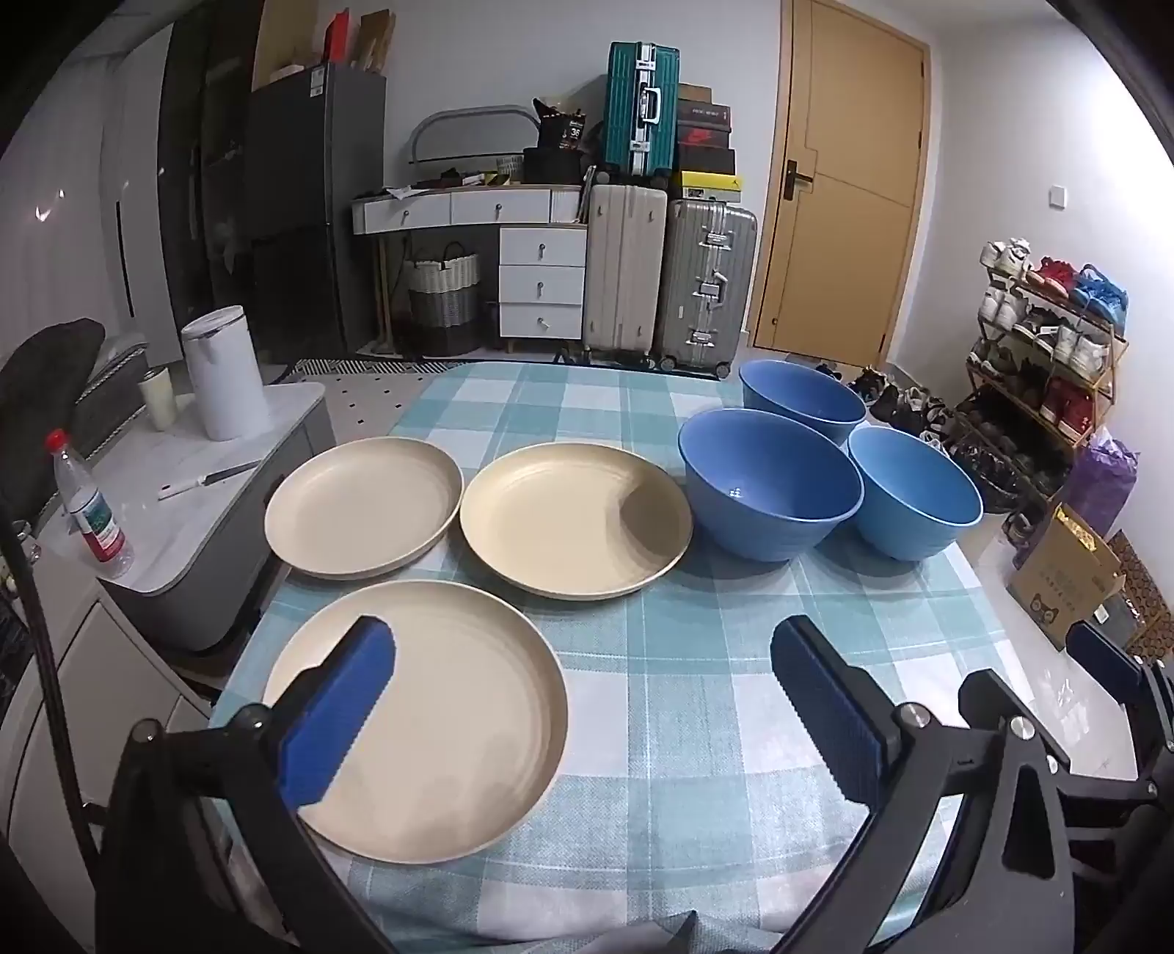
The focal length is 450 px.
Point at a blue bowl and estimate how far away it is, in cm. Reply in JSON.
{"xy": [768, 485], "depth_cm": 42.6}
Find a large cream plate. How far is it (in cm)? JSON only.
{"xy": [572, 521], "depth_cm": 40.2}
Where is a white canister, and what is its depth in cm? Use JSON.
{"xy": [218, 346], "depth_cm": 54.7}
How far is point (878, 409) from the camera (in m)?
1.702
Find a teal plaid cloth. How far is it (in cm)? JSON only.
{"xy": [695, 793], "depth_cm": 21.7}
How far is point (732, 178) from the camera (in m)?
1.436
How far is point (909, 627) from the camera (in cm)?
31.3
